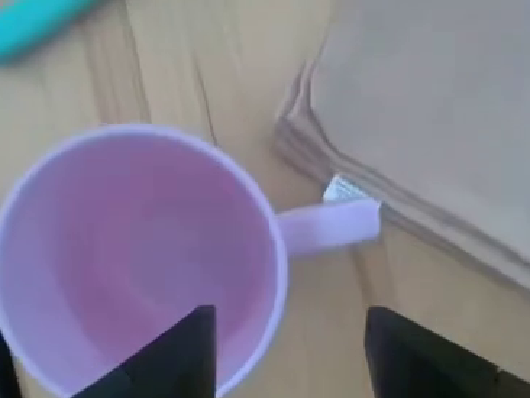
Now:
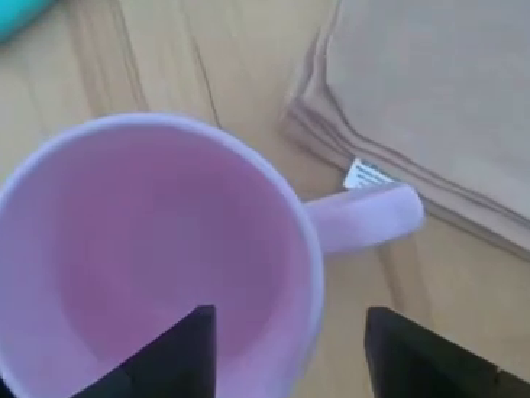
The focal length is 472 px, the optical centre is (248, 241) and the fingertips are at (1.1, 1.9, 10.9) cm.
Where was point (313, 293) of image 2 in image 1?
[276, 296]
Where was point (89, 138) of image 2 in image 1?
[92, 145]
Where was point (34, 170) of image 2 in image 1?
[42, 172]
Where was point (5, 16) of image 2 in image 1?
[27, 32]
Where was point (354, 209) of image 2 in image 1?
[319, 219]
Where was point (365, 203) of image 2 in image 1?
[330, 213]
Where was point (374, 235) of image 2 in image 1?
[333, 243]
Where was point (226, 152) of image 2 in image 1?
[211, 164]
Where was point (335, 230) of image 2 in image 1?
[301, 238]
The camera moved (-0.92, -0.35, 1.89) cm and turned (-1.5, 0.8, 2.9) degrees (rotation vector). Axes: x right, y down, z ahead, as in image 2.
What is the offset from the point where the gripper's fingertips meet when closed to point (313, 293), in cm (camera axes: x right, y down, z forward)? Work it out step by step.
In image 1: (276, 296)
Lens distortion: small
With the camera's turn undone = (276, 296) rotated by (1.5, -0.8, -2.9) degrees = (272, 282)
Parallax in x = 272 - 313 = -41 px
Pixels from centre = 272 - 248 = 24 px
Depth = (focal length * move right - pixels from centre * move ahead) / parallax = (472 * (-0.92) - 24 * 1.89) / (-41) = (-434.24 - 45.36) / (-41) = -479.6 / (-41) = 11.7 cm
Right of the camera = (x - centre x) * depth / focal length = (313 - 248) * 11.7 / 472 = 1.6 cm
Down from the camera = (y - centre y) * depth / focal length = (293 - 241) * 11.7 / 472 = 1.3 cm
Offset = (right, down, depth) - fingertips = (1.6, 1.3, 11.7) - (1.1, 1.9, 10.9) = (0.5, -0.6, 0.8) cm
Between the fingers? maybe
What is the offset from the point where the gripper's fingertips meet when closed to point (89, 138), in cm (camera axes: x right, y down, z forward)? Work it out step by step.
In image 1: (92, 145)
Lens distortion: small
With the camera's turn undone = (92, 145) rotated by (1.5, -0.8, -2.9) degrees = (79, 140)
Parallax in x = 79 - 89 = -10 px
Pixels from centre = 79 - 248 = -169 px
Depth = (focal length * move right - pixels from centre * move ahead) / parallax = (472 * (-0.92) - (-169) * 1.89) / (-10) = (-434.24 - (-319.41)) / (-10) = -114.83 / (-10) = 11.5 cm
Right of the camera = (x - centre x) * depth / focal length = (89 - 248) * 11.5 / 472 = -3.9 cm
Down from the camera = (y - centre y) * depth / focal length = (138 - 241) * 11.5 / 472 = -2.5 cm
Offset = (right, down, depth) - fingertips = (-3.9, -2.5, 11.5) - (1.1, 1.9, 10.9) = (-5.0, -4.4, 0.6) cm
Between the fingers? no
